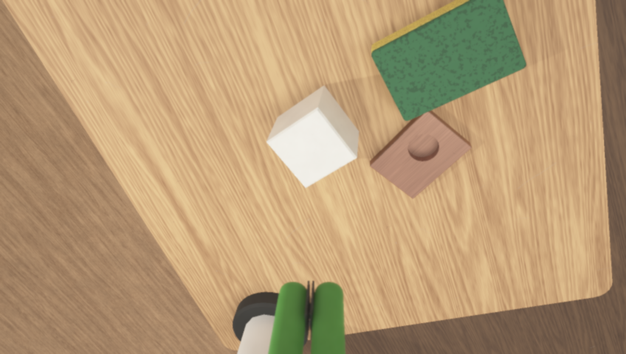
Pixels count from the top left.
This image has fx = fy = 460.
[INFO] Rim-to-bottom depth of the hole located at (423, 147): 0.8 cm
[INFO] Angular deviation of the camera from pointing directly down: 31°
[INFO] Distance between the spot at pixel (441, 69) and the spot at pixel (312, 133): 10.9 cm
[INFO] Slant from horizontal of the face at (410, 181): 0°
